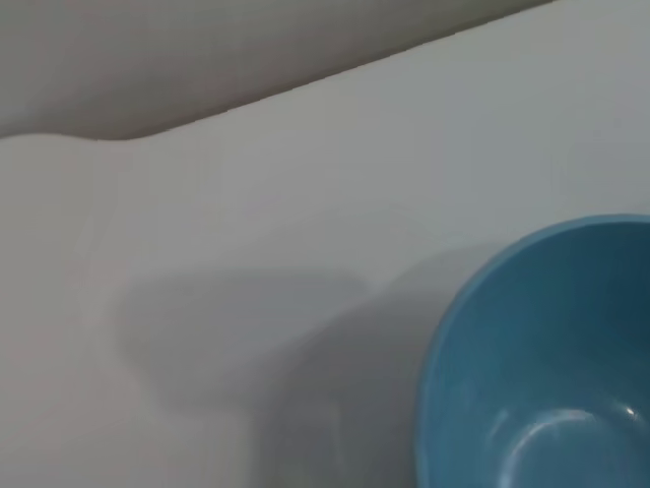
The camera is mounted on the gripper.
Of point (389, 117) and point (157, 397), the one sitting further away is point (389, 117).
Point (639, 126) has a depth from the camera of 33 cm.
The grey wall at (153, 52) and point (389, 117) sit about 12 cm from each other.
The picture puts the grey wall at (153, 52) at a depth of 29 cm.
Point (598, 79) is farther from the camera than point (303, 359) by 9 cm.
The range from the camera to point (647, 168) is 31 cm.
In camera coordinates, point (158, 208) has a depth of 28 cm.
